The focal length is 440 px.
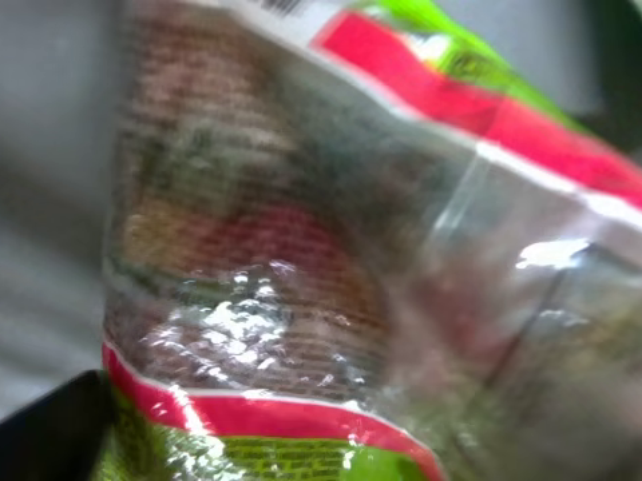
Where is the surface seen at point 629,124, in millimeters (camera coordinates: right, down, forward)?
(96, -36, 138)

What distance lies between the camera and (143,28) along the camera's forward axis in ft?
0.35

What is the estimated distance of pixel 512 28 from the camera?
4.81 inches

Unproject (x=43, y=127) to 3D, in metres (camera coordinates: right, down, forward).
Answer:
(-0.077, -0.031, 0.116)

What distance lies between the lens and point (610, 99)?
13.4 centimetres

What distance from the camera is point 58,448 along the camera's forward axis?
2.78 inches

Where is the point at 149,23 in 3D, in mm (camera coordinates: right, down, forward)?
(-44, -55, 108)

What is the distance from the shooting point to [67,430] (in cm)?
7.4

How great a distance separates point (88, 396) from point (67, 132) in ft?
0.24

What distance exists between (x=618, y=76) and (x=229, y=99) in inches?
4.54

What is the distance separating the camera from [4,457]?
0.06 m

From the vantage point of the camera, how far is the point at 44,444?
0.07m

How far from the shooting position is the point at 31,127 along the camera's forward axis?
11.6 centimetres

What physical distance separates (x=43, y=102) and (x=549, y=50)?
14.1 cm

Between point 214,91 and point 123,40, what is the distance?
26mm

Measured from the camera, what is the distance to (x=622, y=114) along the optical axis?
13.6 cm
